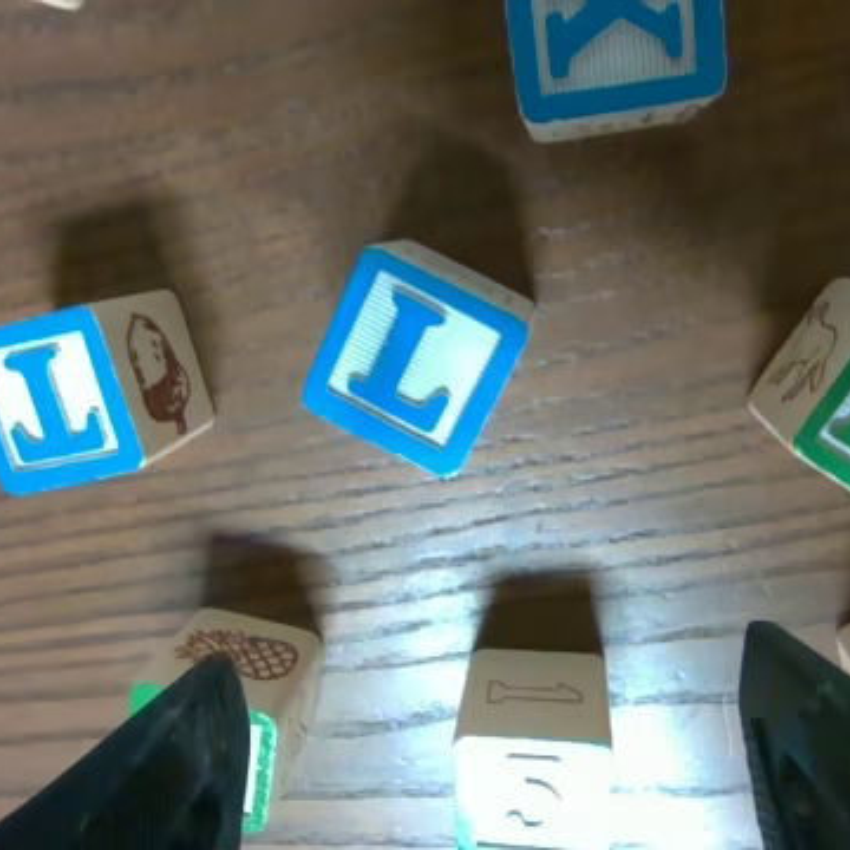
<question>Is the blue-topped cube located at 421,345 less than 2.8cm away from the gripper tips or not? Yes or no?</question>
<answer>No</answer>
